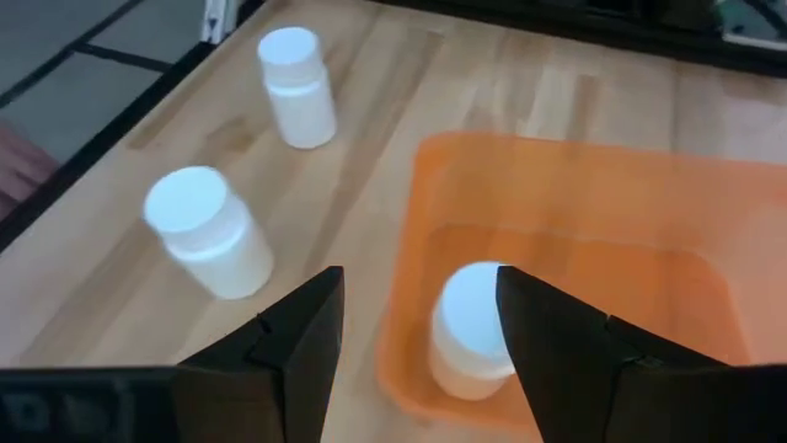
Question: What move in the plane normal to the approach direction makes the tool tip face the bottle near (474, 326) head-on, in inches?
Answer: 0.7 inches to the right and 1.1 inches down

Question: Give me the range from the camera to the bottle near (474, 326). Report lengths in inches.
Answer: approximately 5.4 inches

